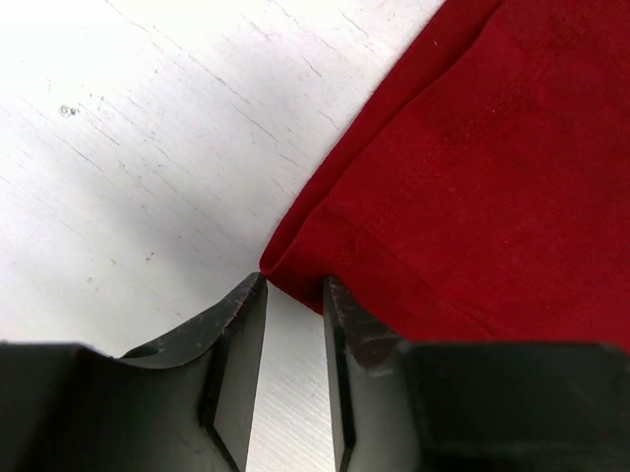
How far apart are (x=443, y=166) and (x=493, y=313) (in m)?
0.060

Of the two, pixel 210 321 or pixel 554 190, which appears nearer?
pixel 210 321

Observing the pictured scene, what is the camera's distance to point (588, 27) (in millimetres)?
116

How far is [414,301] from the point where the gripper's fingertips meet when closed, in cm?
4.7

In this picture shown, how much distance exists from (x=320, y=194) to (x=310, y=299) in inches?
1.68

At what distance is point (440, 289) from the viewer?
14.7 cm

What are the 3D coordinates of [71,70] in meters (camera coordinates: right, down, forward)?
(-0.089, -0.064, 0.145)

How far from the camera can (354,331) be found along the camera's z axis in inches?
3.46

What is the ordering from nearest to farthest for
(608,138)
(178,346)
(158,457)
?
(158,457) → (178,346) → (608,138)

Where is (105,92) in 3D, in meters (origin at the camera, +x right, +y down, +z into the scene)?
(-0.077, -0.056, 0.145)

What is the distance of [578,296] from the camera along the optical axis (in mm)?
140

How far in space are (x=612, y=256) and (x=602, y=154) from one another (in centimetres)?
3.6

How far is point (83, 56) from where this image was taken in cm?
14.3

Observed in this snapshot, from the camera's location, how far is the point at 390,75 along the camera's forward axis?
128 millimetres

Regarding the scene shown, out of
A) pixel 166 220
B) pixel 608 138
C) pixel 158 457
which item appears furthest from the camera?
pixel 166 220

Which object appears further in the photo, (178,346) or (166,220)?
(166,220)

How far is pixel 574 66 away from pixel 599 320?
0.296 ft

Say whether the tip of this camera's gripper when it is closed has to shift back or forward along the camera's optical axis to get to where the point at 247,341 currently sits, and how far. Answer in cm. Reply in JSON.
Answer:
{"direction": "back", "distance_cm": 4.2}

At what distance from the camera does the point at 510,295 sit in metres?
0.143

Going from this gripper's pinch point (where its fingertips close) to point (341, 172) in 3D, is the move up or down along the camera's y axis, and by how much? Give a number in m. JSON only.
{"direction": "up", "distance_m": 0.041}

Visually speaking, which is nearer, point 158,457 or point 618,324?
point 158,457

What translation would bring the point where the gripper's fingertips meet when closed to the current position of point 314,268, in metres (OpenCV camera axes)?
(0.008, -0.005, 0.000)

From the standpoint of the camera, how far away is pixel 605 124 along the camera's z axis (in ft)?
0.403

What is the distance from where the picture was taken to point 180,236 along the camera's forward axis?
157 millimetres

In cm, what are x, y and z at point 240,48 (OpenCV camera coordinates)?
(-2.3, -6.6, 13.3)

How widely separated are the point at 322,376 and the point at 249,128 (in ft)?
0.348

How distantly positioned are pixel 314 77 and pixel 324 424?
0.145 metres
